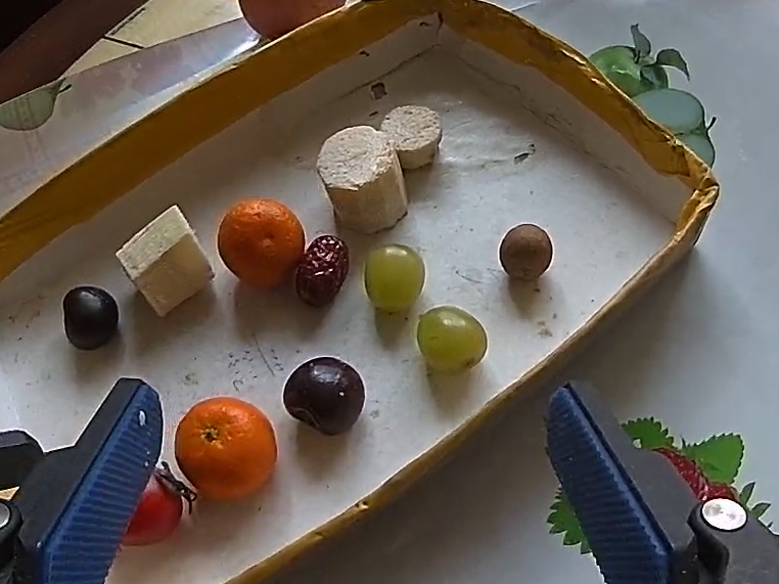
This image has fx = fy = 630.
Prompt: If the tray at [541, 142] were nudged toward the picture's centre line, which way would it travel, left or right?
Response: left

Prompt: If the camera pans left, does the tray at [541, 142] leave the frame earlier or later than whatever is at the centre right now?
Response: earlier

